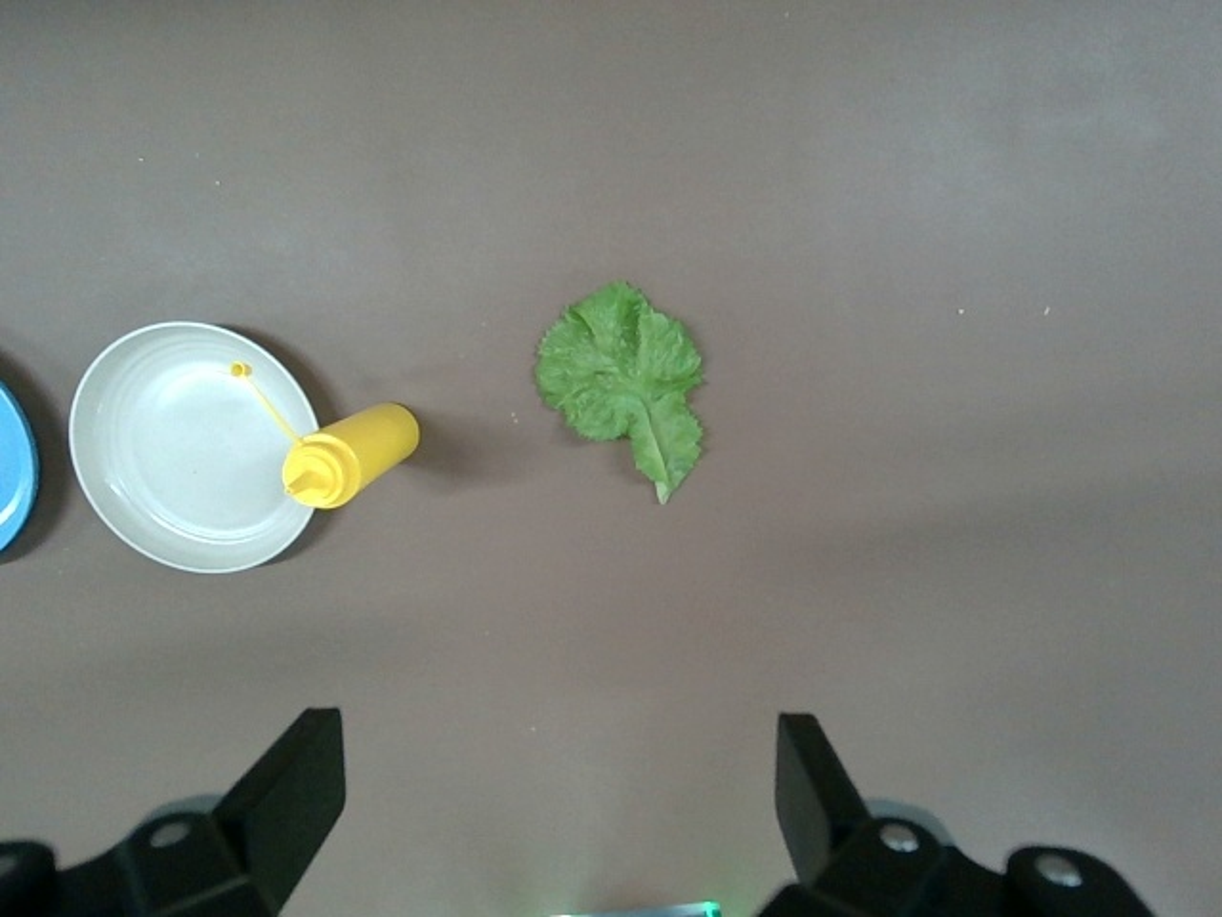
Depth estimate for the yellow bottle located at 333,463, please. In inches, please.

The depth is 17.4 in.

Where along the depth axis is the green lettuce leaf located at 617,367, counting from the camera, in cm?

Roughly 55.9 cm.

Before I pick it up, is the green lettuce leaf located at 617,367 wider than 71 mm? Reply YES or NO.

YES

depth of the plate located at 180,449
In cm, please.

It's 59.1 cm away.

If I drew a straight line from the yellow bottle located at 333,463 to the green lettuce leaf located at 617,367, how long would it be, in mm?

I'd say 219 mm.

